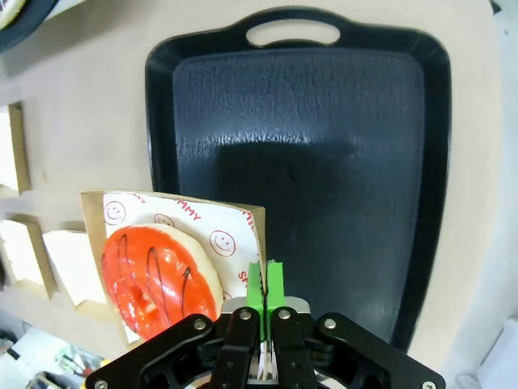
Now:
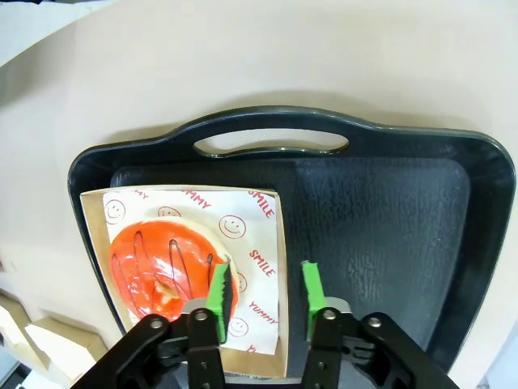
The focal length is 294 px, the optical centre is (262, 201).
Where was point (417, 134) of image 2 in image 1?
[380, 27]
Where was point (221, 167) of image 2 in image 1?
[258, 55]
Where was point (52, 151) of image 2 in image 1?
[123, 55]
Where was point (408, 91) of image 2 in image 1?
[376, 14]
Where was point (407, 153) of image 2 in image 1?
[378, 46]
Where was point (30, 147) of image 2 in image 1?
[101, 54]
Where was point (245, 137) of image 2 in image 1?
[276, 36]
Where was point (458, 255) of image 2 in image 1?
[427, 126]
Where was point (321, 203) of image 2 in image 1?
[324, 79]
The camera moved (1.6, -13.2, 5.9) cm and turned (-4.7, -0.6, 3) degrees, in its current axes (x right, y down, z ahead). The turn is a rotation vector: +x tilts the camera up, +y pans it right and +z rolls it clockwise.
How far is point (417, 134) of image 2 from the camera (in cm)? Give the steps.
Same point in image 1: (380, 27)
Lens distortion: too large to triangulate
Estimated depth ≈ 12.8 cm
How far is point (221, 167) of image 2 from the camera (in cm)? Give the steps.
Same point in image 1: (258, 55)
Lens distortion: too large to triangulate
Estimated depth ≈ 17.6 cm
